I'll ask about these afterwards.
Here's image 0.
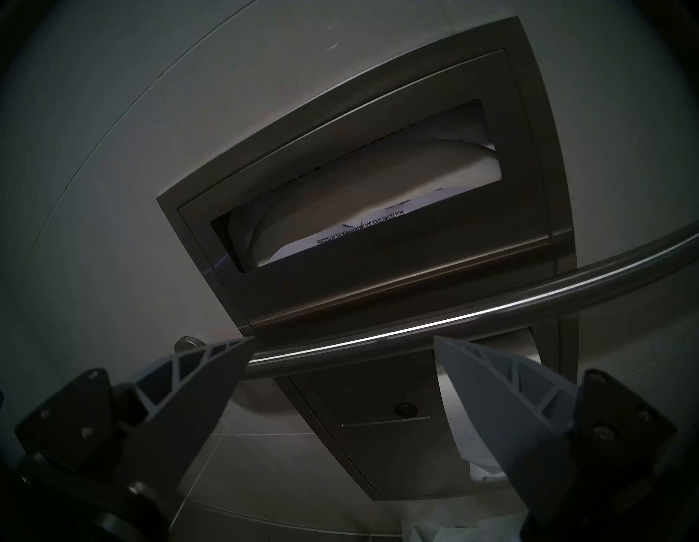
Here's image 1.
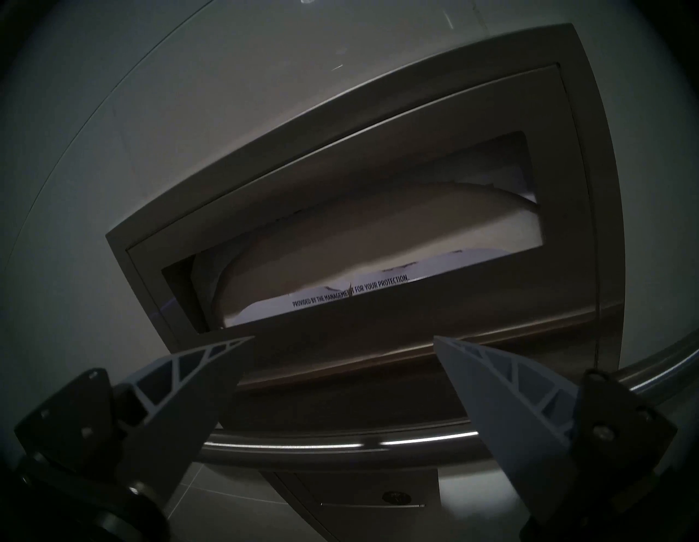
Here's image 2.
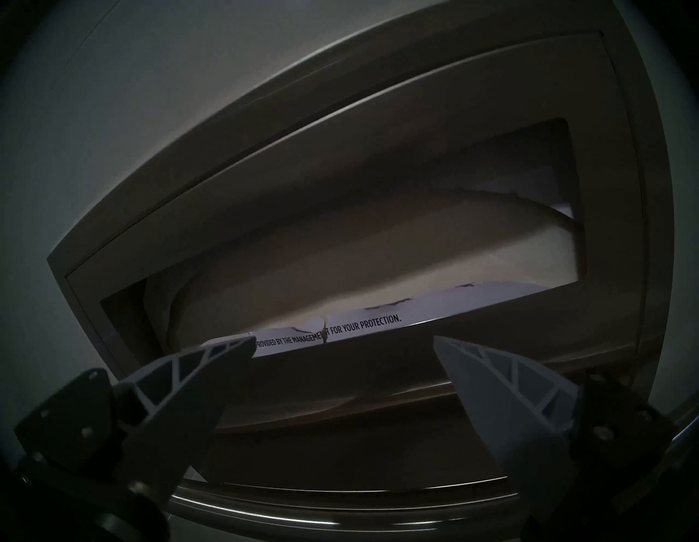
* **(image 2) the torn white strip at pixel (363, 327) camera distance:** 15.8 cm.
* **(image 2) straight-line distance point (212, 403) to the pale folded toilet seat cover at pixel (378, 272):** 11.0 cm.
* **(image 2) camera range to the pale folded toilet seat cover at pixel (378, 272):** 15.9 cm.
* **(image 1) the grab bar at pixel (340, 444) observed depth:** 19.7 cm.
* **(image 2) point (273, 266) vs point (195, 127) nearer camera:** Point (195, 127).
